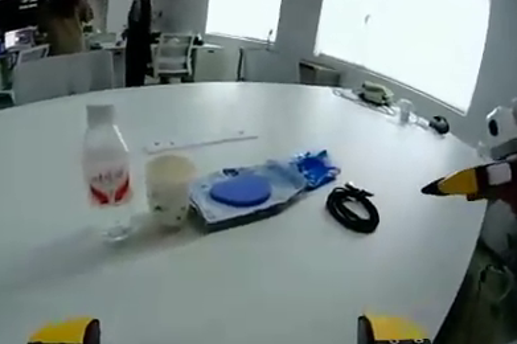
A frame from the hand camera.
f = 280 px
[request] What's your best estimate of how long the cream paper cup at (168, 188) is? Answer in a sentence.
[reply] I make the cream paper cup at (168, 188) about 100 mm.
[request] Ignore everything else; how wide is the cream paper cup at (168, 188)? Answer in a sentence.
[reply] I'd put it at 54 mm.
[request] Estimate depth: the cream paper cup at (168, 188). Tell me briefly.
[reply] Roughly 336 mm from the viewpoint.
